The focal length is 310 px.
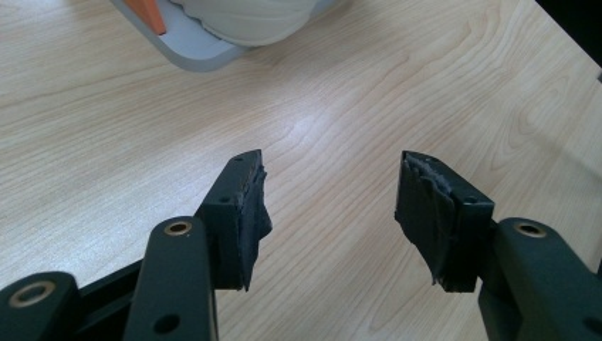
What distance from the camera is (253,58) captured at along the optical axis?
0.754ft

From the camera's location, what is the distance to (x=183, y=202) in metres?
0.172

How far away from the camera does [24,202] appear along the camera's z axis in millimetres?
146

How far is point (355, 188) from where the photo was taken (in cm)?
21.6

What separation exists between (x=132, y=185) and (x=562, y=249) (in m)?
0.178

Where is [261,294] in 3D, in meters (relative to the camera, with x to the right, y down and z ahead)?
(-0.021, 0.067, 0.167)

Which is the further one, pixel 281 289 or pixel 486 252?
pixel 281 289

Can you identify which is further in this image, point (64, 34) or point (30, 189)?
point (64, 34)

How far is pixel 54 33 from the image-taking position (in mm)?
184

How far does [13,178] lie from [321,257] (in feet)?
0.540

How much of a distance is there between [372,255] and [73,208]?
17.1 cm

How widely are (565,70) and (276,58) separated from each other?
0.412 meters

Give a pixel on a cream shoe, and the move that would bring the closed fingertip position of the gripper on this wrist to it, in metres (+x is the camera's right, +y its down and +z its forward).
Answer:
(249, 17), offset (-0.042, -0.104, 0.080)

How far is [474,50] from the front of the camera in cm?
34.7

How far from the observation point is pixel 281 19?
199mm

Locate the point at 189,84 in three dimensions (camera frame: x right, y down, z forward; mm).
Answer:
(-74, -57, 203)

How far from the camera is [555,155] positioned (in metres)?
0.321

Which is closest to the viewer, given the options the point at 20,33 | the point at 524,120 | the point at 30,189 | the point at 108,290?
the point at 108,290
